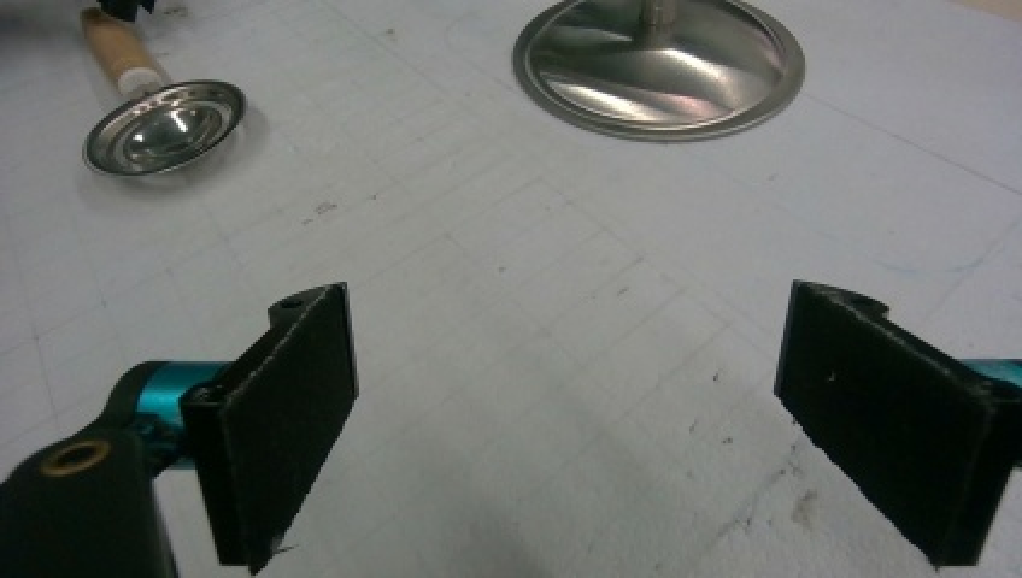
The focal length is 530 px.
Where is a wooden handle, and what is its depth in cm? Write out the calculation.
Position in the image: (119, 51)
Opposite edges: (99, 64), (136, 37)
Apparent size = sqrt((136 - 99)^2 + (64 - 37)^2) = 46 px
Real size ≈ 2.5 cm
Distance = focal length * real size / apparent size = 530 * 2.5 / 46 = 28.8 cm
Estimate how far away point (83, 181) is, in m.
0.242
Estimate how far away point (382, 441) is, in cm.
15.7
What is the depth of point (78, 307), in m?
0.196
